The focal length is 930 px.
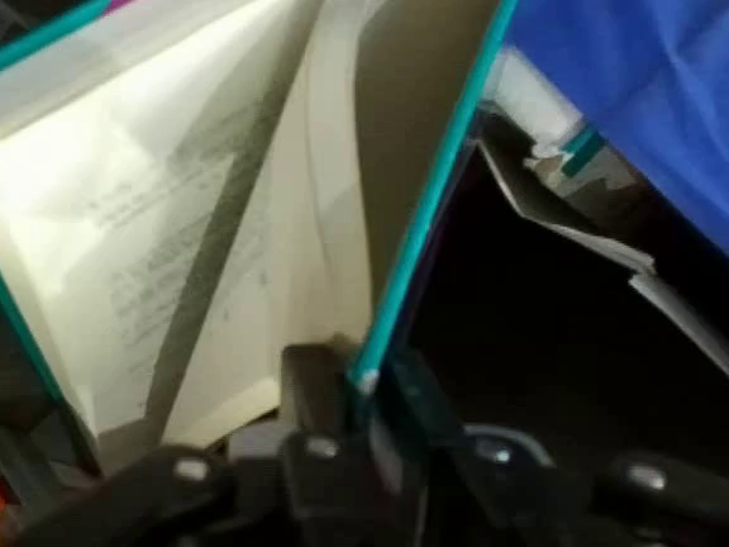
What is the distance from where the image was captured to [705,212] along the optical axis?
26.5 centimetres

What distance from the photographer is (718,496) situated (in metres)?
0.125

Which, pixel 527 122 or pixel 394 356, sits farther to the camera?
pixel 527 122

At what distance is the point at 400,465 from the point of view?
6.05 inches

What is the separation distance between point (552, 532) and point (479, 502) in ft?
0.052

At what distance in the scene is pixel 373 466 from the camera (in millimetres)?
128

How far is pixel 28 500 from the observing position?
0.894ft

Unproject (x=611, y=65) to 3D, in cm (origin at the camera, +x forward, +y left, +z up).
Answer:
(27.5, -6.6, 5.7)

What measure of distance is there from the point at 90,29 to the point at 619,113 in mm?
151

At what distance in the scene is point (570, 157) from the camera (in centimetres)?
28.3

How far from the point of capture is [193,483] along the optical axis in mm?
114

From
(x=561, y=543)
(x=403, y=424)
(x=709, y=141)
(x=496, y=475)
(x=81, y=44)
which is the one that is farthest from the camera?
(x=709, y=141)

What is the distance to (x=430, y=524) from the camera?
5.47 inches

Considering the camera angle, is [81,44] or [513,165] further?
[513,165]

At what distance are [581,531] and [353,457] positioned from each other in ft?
0.105

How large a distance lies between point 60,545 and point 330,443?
42mm

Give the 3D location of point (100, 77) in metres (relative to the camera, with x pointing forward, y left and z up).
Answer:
(0.190, 0.055, 0.041)
